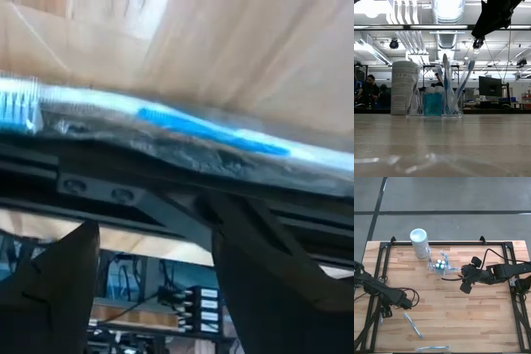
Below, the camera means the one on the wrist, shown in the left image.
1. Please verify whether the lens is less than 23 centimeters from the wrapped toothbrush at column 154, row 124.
Yep.
